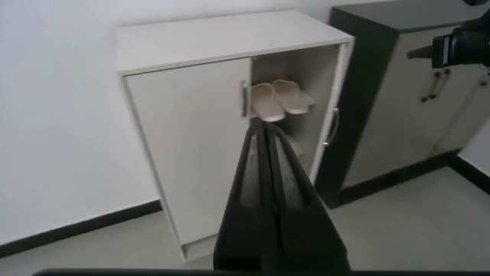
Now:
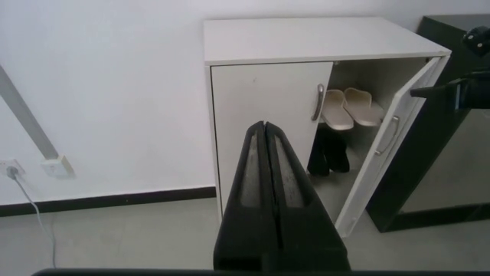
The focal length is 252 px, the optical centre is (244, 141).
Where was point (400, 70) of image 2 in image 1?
[316, 58]
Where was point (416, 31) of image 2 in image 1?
[327, 21]
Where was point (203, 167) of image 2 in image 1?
[150, 180]
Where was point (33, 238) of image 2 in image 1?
out of view
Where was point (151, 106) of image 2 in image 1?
[78, 126]
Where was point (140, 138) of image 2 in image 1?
[72, 161]
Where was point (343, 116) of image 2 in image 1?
[274, 107]
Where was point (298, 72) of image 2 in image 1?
[219, 71]
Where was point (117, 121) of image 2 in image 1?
[39, 147]
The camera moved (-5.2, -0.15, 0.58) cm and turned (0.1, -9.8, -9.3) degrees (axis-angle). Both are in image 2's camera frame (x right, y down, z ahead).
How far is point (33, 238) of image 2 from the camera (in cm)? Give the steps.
In image 1: out of view, so can't triangulate
Depth by eye ≈ 105.0 cm
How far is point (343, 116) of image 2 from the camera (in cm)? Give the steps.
In image 1: (274, 107)
Lens distortion: small
Without the rotation = (274, 107) rotated by (-0.1, 9.8, 9.3) degrees = (324, 115)
Parallax in x = 324 - 343 = -19 px
Pixels from centre = 324 - 244 = 80 px
Depth = (focal length · move right - pixels from centre · move ahead) / parallax = (252 · (-5.2) - 80 · 0.58) / (-19) = (-1310.4 - 46.4) / (-19) = -1356.8 / (-19) = 71.4 cm
